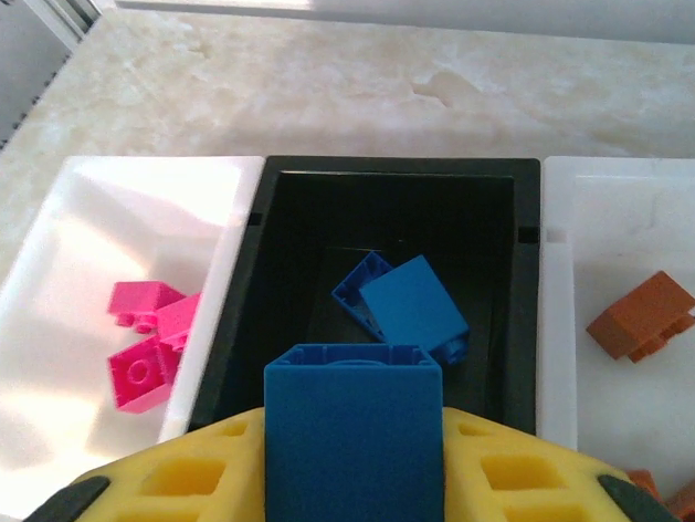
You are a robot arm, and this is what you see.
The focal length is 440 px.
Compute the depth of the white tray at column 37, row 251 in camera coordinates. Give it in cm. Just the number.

21.8

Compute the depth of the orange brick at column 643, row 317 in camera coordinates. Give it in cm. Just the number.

18.0

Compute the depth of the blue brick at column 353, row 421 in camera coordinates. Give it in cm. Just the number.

7.4

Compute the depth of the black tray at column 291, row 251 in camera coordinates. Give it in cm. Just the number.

21.3

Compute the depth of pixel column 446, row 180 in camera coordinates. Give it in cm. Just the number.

18.1

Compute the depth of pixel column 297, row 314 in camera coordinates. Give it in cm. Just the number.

22.7

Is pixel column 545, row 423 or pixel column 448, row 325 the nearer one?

pixel column 545, row 423

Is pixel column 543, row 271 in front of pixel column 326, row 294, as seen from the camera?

yes

